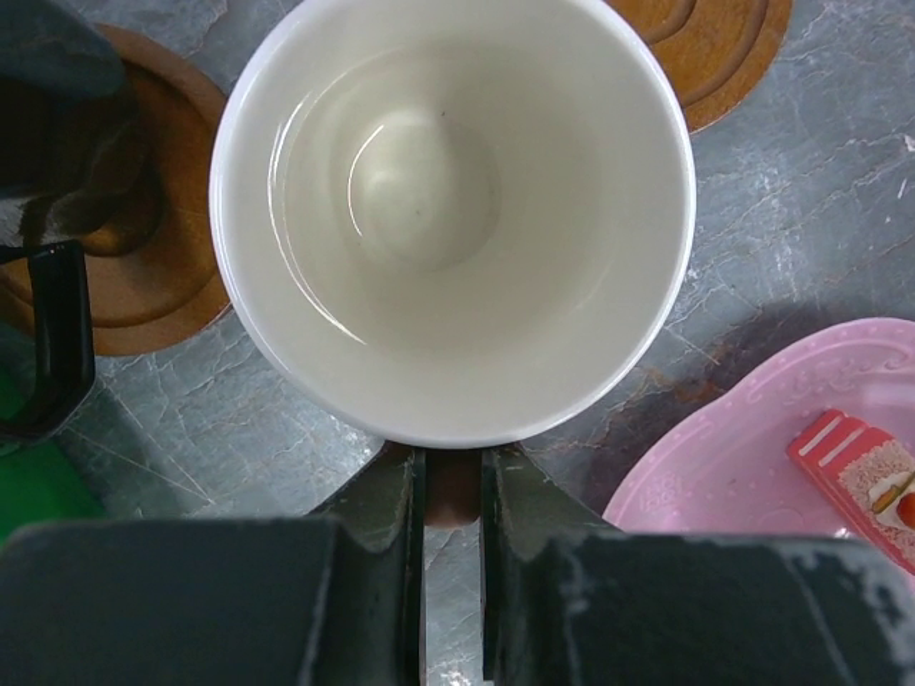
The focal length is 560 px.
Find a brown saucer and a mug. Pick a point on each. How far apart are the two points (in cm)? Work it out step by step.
Brown saucer: pixel (157, 292), depth ≈ 19.8 cm
Mug: pixel (522, 227), depth ≈ 14.3 cm
Difference in the image plane ≈ 12.5 cm
Depth difference = 19.8 - 14.3 = 5.5 cm
Total distance = √(difference in the image plane² + depth difference²) = √(12.5² + 5.5²) = 13.7 cm
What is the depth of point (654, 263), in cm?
11.1
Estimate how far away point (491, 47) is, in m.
0.114
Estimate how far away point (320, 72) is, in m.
0.106
